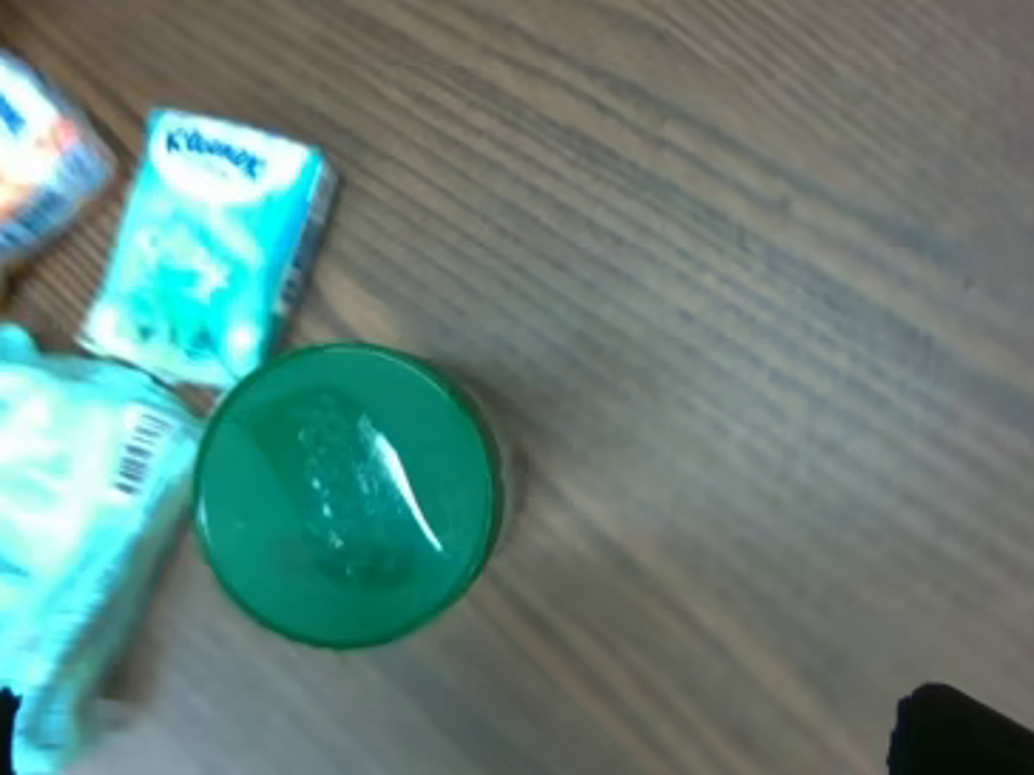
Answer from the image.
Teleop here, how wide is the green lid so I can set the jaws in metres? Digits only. 0.066
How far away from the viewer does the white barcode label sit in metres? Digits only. 0.266
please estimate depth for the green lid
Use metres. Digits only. 0.194
